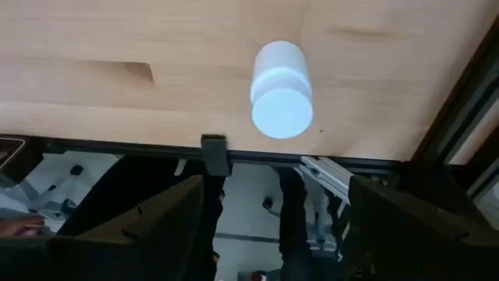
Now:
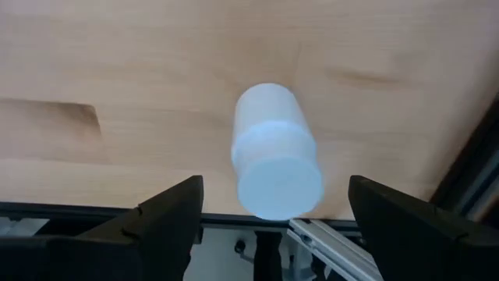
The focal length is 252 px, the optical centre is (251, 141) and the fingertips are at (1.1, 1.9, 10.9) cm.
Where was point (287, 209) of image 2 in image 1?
[286, 128]
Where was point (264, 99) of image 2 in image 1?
[275, 52]
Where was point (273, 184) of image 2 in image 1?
[278, 111]
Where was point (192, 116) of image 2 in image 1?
[223, 70]
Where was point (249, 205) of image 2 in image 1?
[263, 127]
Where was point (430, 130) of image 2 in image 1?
[421, 76]
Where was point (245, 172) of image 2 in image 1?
[258, 101]
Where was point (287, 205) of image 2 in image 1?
[286, 125]
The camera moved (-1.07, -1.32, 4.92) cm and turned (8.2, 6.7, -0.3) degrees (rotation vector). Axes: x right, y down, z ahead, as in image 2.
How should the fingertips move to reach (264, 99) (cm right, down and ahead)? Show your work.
In image 1: (275, 52)
Lens distortion: small
With the camera's turn undone = (275, 52) rotated by (-8.2, -6.7, 0.3) degrees = (245, 91)
Disparity in x = 245 - 264 = -19 px
Pixels from centre = 245 - 251 = -6 px
Depth = (focal length * move right - pixels from centre * move ahead) / disparity = (252 * (-1.07) - (-6) * 4.92) / (-19) = (-269.64 - (-29.52)) / (-19) = -240.12 / (-19) = 12.6 cm
Right of the camera = (x - centre x) * depth / focal length = (264 - 251) * 12.6 / 252 = 0.6 cm
Down from the camera = (y - centre y) * depth / focal length = (99 - 141) * 12.6 / 252 = -2.1 cm
From the fingertips = (right, down, depth) - fingertips = (0.6, -2.1, 12.6) - (1.1, 1.9, 10.9) = (-0.5, -4.0, 1.7) cm
If I closed now, would that point be between the fingertips? no
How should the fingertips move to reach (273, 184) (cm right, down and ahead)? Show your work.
In image 1: (278, 111)
Lens distortion: small
With the camera's turn undone = (278, 111) rotated by (-8.2, -6.7, 0.3) degrees = (248, 147)
Disparity in y = 147 - 184 = -37 px
Pixels from centre = 147 - 141 = 6 px
Depth = (focal length * move down - pixels from centre * move ahead) / disparity = (252 * (-1.32) - 6 * 4.92) / (-37) = (-332.64 - 29.52) / (-37) = -362.16 / (-37) = 9.8 cm
Right of the camera = (x - centre x) * depth / focal length = (273 - 251) * 9.8 / 252 = 0.9 cm
Down from the camera = (y - centre y) * depth / focal length = (184 - 141) * 9.8 / 252 = 1.7 cm
From the fingertips = (right, down, depth) - fingertips = (0.9, 1.7, 9.8) - (1.1, 1.9, 10.9) = (-0.2, -0.2, -1.1) cm
If I closed now, would that point be between the fingertips? yes
